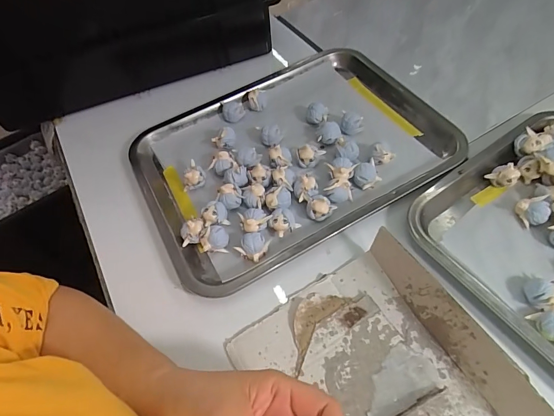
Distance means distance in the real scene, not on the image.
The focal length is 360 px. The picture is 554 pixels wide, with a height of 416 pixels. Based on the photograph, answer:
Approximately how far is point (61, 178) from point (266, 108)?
2.150 ft

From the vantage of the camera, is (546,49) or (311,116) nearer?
(311,116)

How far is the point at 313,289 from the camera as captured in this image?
13.64 inches

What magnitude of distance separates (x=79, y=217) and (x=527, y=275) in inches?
19.13

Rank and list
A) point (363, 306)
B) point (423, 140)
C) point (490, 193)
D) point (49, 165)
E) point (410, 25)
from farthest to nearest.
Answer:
1. point (49, 165)
2. point (410, 25)
3. point (423, 140)
4. point (490, 193)
5. point (363, 306)

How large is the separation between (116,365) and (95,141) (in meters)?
0.358

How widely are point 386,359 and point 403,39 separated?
1.622ft

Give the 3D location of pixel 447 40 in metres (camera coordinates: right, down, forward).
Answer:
(0.265, -0.259, 0.557)

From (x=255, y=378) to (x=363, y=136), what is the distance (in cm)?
32.2

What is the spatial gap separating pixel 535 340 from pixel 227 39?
545mm

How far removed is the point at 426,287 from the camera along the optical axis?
301 millimetres

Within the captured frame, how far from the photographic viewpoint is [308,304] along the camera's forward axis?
0.335 meters

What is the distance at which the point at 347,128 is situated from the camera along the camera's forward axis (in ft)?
1.448

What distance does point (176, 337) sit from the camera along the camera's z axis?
1.117 ft

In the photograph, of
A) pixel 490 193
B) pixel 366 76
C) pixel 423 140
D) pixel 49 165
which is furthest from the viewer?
pixel 49 165

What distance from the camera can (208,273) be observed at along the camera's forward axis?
37.0 centimetres

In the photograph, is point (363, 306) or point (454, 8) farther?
point (454, 8)

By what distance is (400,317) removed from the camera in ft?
1.064

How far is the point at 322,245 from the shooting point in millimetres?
361

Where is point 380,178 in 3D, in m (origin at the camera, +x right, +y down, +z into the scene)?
(0.116, -0.033, 0.402)

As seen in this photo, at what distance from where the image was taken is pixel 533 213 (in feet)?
1.157

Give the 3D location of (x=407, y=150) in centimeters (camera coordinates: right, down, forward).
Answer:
(15.9, -7.0, 43.7)

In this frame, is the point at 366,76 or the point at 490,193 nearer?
the point at 490,193
